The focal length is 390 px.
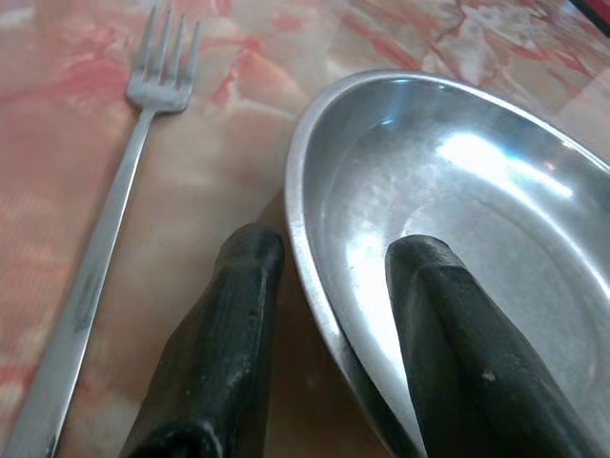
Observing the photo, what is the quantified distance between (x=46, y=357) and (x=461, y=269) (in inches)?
3.80

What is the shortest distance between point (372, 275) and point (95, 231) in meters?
0.091

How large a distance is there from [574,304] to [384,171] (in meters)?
0.105

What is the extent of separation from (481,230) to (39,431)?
17.8cm

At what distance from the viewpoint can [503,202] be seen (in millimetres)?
200

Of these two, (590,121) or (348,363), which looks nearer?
(348,363)

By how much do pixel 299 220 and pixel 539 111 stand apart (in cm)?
28.4

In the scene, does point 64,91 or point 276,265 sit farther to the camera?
point 64,91

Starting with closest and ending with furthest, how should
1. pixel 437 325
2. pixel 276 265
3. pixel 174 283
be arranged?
pixel 437 325, pixel 276 265, pixel 174 283

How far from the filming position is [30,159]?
12.1 centimetres

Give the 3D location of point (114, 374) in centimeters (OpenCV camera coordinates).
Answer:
(-4.8, 3.5, 9.5)

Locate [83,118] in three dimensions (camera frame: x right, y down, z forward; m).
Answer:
(-0.080, -0.040, 0.138)

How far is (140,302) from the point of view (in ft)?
0.352

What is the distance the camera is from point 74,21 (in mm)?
167

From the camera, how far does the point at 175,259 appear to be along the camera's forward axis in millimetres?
119

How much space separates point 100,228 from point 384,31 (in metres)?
0.249

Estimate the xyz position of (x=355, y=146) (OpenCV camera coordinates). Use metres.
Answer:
(0.020, -0.035, 0.163)

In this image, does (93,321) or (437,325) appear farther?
(93,321)

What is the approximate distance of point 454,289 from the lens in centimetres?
7.1

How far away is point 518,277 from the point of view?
17.6 cm

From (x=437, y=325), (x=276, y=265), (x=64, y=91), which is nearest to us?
(x=437, y=325)

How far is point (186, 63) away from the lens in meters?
0.175

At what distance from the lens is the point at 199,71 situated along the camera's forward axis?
0.176 m
